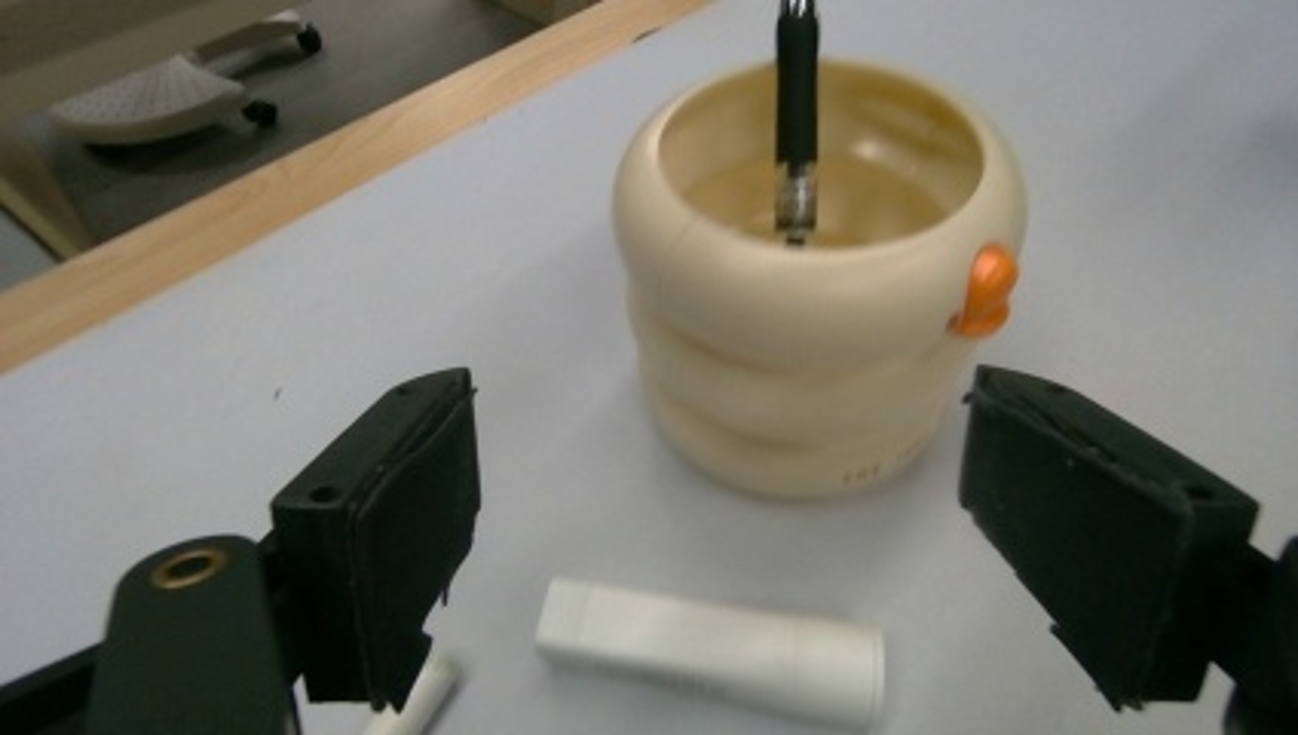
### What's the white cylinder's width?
2.2 centimeters

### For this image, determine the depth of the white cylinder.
16.8 centimeters

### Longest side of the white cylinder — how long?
8.7 centimeters

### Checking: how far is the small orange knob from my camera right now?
14.2 centimeters

